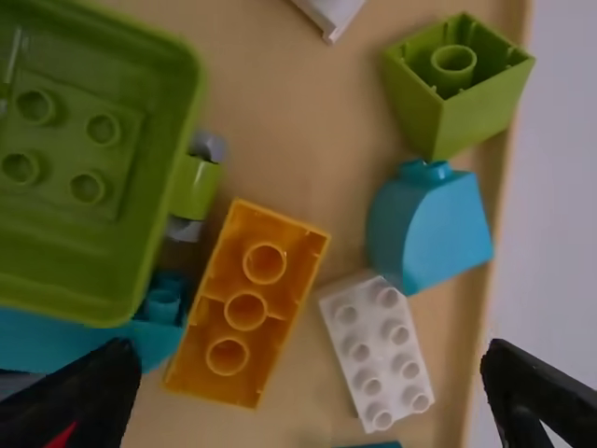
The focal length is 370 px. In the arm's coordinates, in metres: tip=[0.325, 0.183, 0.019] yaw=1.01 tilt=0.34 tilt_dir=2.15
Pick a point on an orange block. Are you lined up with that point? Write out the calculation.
Orange block: at (268, 254)
Going straight down, the gripper lands at: (300, 334)
Error right in the picture: about -0.009 m
Error up in the picture: about 0.024 m
Picture right, in the arm's axes = (cos(yaw), sin(yaw)) = (cos(1.01), sin(1.01)) = (0.532, 0.847)
Picture up, in the arm's axes = (-sin(yaw), cos(yaw)) = (-0.847, 0.532)
Move = error right * picture right + error up * picture up = -0.009 * (0.532, 0.847) + 0.024 * (-0.847, 0.532) = (-0.025, 0.005) m
Target = tip + move = (0.325, 0.183) + (-0.025, 0.005) = (0.300, 0.188) m
Distance to move = sqrt((-0.025)^2 + 0.005^2) = 0.025 m
Lined up (within 0.02 m)? 0.025 >= 0.02, so no
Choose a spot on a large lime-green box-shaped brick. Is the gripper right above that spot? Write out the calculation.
Large lime-green box-shaped brick: at (454, 77)
Going straight down, the gripper lands at: (300, 334)
Error right in the picture: about 0.048 m
Error up in the picture: about 0.077 m
Picture right, in the arm's axes = (cos(yaw), sin(yaw)) = (cos(1.01), sin(1.01)) = (0.532, 0.847)
Picture up, in the arm's axes = (-sin(yaw), cos(yaw)) = (-0.847, 0.532)
Move = error right * picture right + error up * picture up = 0.048 * (0.532, 0.847) + 0.077 * (-0.847, 0.532) = (-0.040, 0.082) m
Target = tip + move = (0.325, 0.183) + (-0.040, 0.082) = (0.285, 0.265) m
Distance to move = sqrt((-0.040)^2 + 0.082^2) = 0.091 m
Lined up (within 0.02 m)? 0.091 >= 0.02, so no
